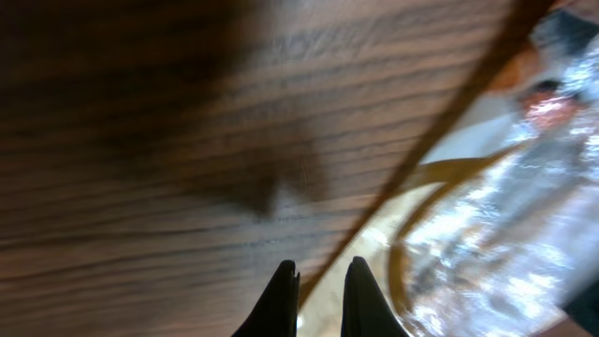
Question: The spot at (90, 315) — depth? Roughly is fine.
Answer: I'd estimate 0.11 m.

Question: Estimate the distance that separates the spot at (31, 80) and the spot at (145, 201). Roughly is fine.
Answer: About 0.04 m, straight-line.

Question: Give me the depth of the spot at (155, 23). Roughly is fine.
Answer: The camera is 0.07 m from the spot at (155, 23).

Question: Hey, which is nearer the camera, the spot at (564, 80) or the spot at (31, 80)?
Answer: That would be the spot at (31, 80).

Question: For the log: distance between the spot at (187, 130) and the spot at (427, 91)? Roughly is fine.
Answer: It's about 0.07 m.

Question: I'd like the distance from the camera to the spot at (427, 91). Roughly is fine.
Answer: It's roughly 0.09 m from the lens.

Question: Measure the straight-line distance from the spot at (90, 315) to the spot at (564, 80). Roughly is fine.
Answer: 0.19 m

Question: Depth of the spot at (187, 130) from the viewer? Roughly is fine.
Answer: Estimated at 0.08 m.

